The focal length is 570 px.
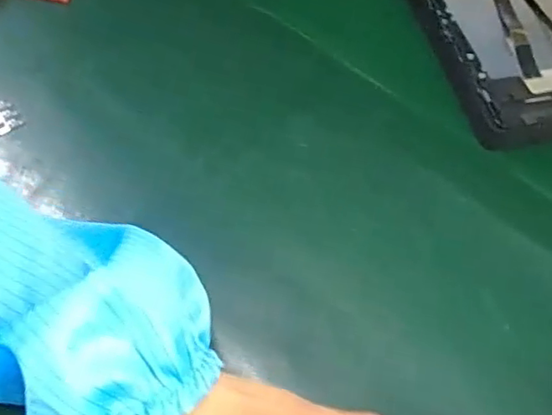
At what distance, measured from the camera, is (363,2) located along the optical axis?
1.539 ft

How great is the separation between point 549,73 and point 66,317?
0.366 m

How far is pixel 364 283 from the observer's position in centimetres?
35.6

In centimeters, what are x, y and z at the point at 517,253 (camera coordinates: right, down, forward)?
(15.4, 2.8, 36.7)

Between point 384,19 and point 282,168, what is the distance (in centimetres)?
16.1

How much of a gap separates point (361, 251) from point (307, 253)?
0.112 feet

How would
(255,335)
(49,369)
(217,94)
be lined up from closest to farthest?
1. (49,369)
2. (255,335)
3. (217,94)

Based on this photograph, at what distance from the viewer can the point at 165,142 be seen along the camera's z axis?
1.894ft

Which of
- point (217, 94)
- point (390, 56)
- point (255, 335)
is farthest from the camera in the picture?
point (217, 94)

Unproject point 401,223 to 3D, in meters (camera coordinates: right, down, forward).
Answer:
(0.083, 0.010, 0.375)

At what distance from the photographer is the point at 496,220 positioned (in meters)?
0.378

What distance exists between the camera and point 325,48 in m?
0.447

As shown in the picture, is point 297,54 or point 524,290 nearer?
point 524,290

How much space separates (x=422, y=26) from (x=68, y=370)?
0.364 metres

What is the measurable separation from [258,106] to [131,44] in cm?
13.4

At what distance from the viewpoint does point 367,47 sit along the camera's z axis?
0.446m

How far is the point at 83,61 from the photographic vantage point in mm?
535

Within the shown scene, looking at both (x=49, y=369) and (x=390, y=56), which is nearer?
(x=49, y=369)

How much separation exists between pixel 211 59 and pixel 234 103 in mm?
48

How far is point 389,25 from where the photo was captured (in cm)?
45.4

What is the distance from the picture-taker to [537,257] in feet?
1.196

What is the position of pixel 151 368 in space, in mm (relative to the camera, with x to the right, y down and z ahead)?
(-53, 67, 246)

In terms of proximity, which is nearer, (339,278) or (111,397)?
(111,397)
